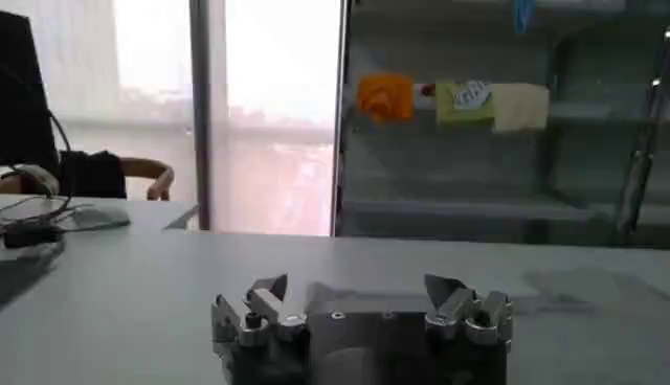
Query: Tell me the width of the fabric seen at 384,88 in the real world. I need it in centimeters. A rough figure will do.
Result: 18 cm
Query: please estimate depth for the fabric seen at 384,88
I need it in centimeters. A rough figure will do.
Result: 111 cm
